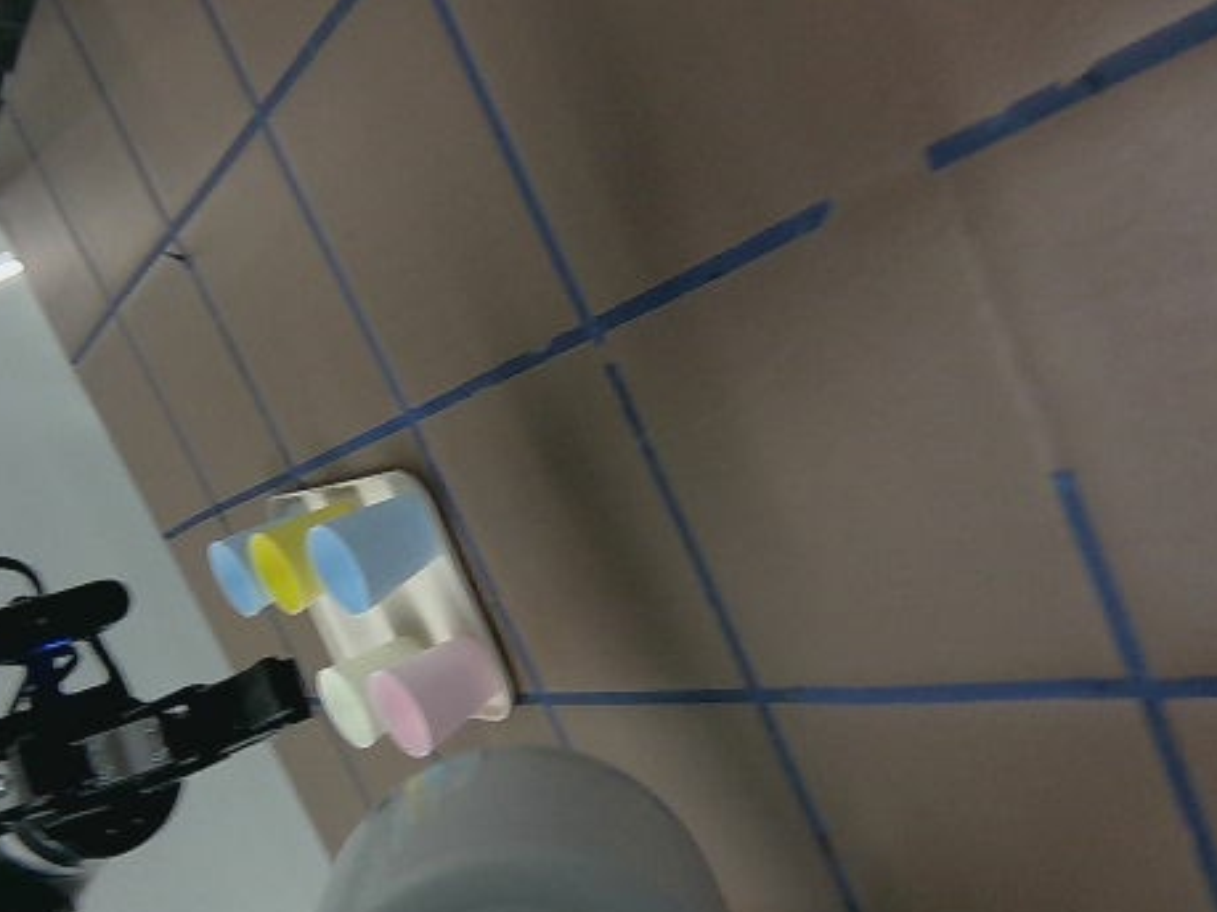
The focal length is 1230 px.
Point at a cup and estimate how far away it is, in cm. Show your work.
Pixel: (428, 695)
Opposite edges: (381, 724), (493, 658)
Size in the image = √((493 - 381)² + (724 - 658)²) = 130 px
Real size ≈ 10.8 cm
Depth = focal length × real size / size in the image = 1230 × 10.8 / 130 = 102.2 cm
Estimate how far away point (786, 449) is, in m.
0.63
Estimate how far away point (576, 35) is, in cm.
60.7
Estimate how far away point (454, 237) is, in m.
0.77
